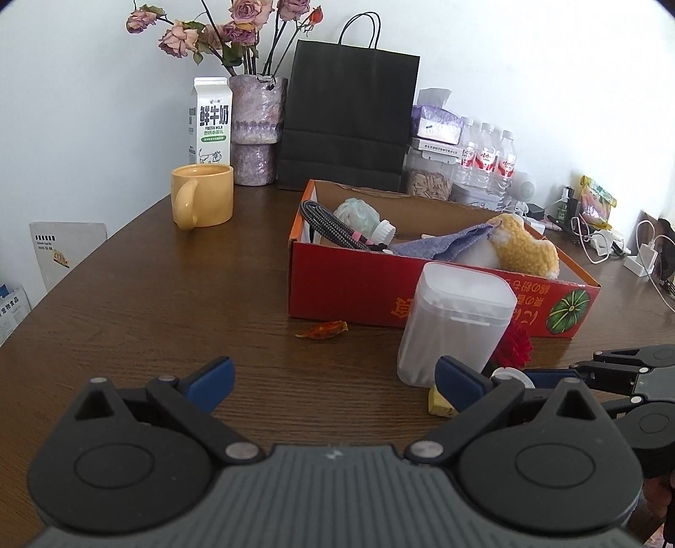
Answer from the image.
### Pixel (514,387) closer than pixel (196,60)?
yes

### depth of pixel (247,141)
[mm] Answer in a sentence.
I'd say 577 millimeters.

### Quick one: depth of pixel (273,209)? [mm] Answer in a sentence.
The depth is 514 millimeters.

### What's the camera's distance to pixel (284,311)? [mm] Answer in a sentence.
It's about 279 millimeters away.

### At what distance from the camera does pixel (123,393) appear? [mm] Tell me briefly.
Depth: 79 millimeters.

